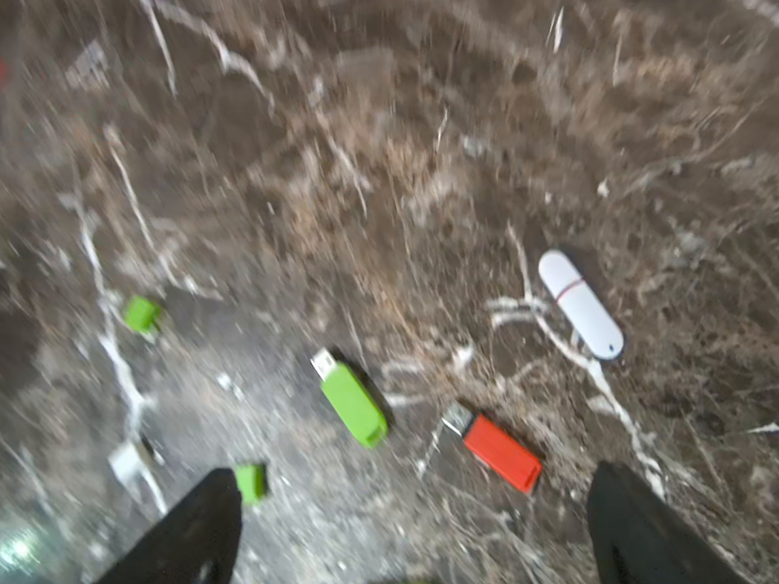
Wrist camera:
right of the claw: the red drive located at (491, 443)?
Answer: yes
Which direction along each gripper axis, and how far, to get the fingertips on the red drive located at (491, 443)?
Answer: right 1.4 inches; down 4.0 inches; forward 3.8 inches
